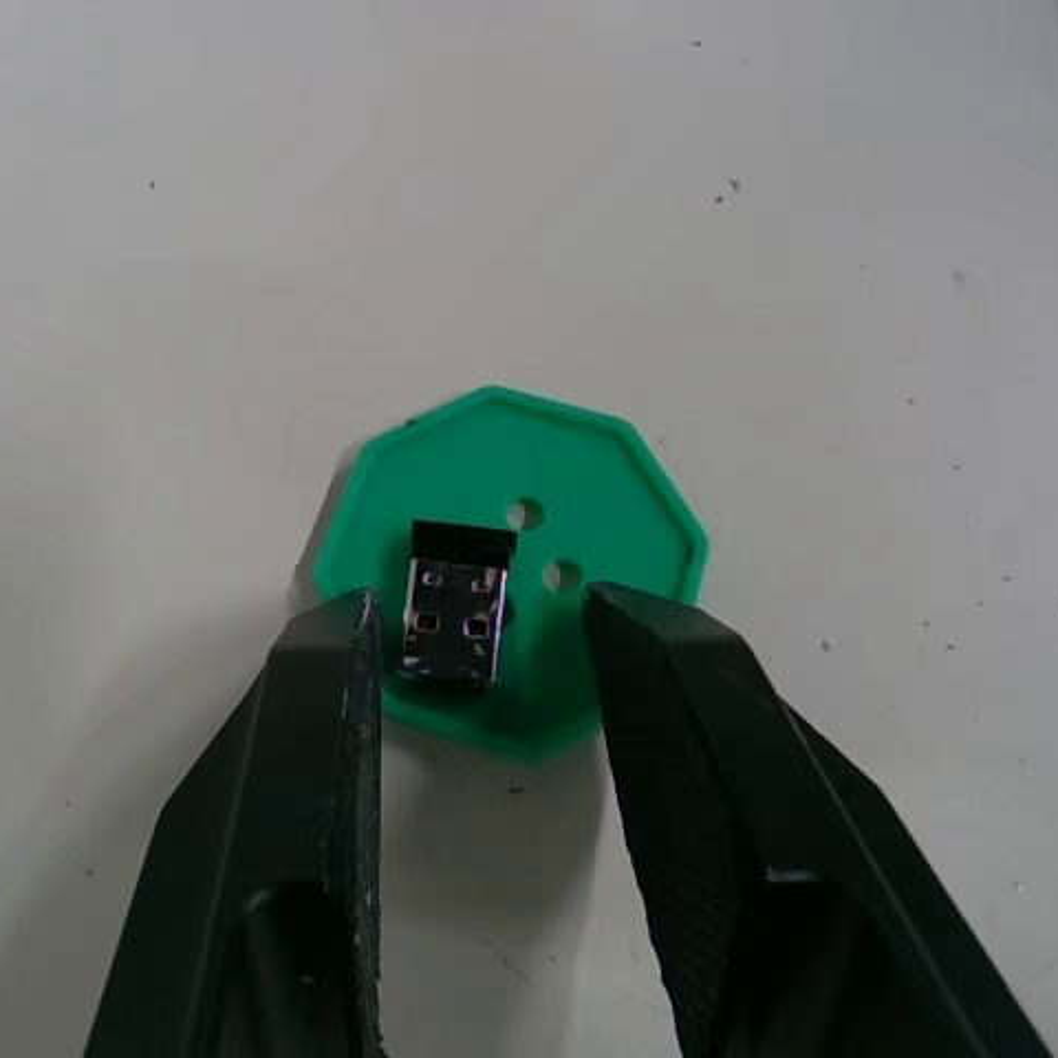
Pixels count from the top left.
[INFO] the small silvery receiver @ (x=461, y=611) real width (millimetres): 11
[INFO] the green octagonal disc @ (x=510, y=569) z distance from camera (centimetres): 11
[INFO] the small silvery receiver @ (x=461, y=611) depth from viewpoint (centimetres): 10
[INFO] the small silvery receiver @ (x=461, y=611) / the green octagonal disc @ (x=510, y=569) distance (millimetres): 9
